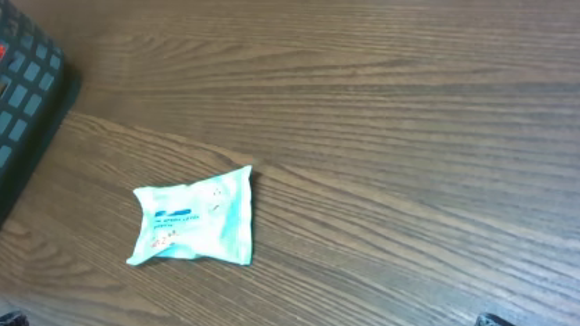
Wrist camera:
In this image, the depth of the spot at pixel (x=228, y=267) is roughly 39 centimeters.
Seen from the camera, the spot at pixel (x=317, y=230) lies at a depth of 37 centimeters.
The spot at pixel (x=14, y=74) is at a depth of 50 centimeters.
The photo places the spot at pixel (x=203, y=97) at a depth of 49 centimeters.
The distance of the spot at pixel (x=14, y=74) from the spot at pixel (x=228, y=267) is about 35 centimeters.
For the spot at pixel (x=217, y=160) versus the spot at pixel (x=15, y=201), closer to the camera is the spot at pixel (x=217, y=160).
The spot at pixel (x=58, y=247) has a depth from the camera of 49 centimeters.
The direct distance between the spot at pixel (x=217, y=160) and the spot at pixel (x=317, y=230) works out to 13 centimeters.
